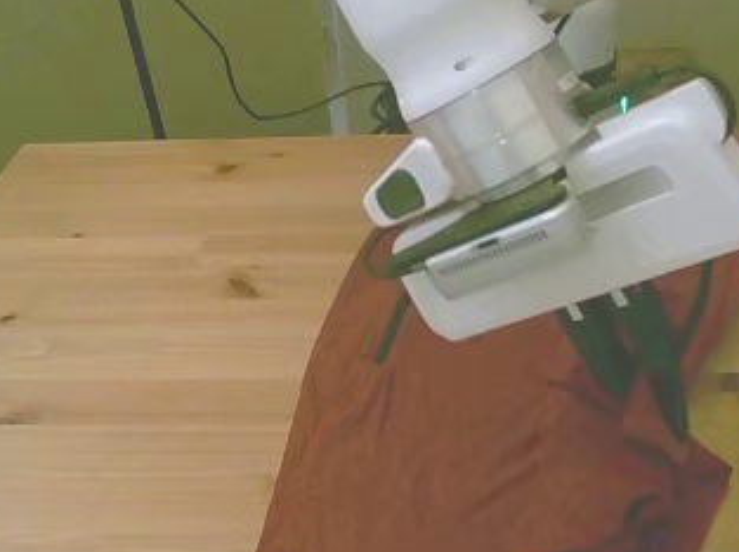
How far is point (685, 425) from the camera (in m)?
0.499
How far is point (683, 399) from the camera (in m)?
0.503
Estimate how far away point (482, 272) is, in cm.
50.3
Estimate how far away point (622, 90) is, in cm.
44.0
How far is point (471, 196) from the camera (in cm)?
45.8
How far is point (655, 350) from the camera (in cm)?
48.3
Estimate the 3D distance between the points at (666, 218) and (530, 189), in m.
0.066
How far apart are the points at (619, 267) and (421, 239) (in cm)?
10.6
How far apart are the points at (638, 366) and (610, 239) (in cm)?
7.8
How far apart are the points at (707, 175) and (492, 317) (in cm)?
14.8
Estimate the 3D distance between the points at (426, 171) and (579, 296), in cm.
10.3
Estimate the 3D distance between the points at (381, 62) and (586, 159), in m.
0.110
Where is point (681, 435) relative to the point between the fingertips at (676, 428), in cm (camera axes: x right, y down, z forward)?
-0.1, 0.1, -1.3
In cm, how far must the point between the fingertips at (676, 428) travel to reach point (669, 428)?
1.4
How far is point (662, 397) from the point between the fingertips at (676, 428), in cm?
3.0
